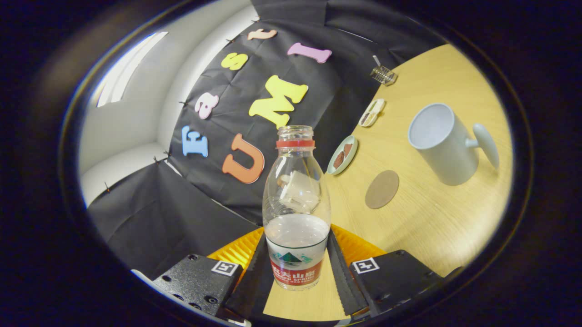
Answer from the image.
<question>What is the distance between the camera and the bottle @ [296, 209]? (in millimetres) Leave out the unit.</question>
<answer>102</answer>
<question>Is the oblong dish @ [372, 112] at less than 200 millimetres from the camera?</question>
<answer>No</answer>
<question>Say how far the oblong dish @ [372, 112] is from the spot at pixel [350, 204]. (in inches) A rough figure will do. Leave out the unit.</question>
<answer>17</answer>
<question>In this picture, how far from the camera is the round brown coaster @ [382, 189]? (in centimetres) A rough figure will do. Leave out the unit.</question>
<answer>28</answer>
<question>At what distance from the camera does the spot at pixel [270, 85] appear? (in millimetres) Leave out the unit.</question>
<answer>801</answer>
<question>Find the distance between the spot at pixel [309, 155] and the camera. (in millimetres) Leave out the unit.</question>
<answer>110</answer>
